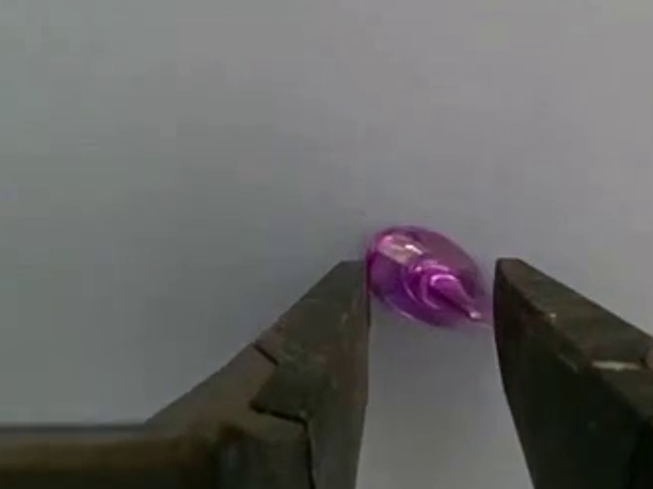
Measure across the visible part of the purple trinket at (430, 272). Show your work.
Physical size ≈ 1.5 cm
Edges: (414, 320), (443, 236)
Apparent size = √((443 − 414)² + (320 − 236)²) = 89 px
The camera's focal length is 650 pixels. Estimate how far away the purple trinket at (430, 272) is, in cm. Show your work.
Distance = focal length × physical size / apparent size = 650 × 1.5 / 89 = 11.0 cm
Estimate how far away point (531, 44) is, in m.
0.111
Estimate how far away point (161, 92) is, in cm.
10.0
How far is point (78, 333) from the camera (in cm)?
10.0
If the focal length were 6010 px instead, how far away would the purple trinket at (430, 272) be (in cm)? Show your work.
Distance = focal length × physical size / apparent size = 6010 × 1.5 / 89 = 101.3 cm
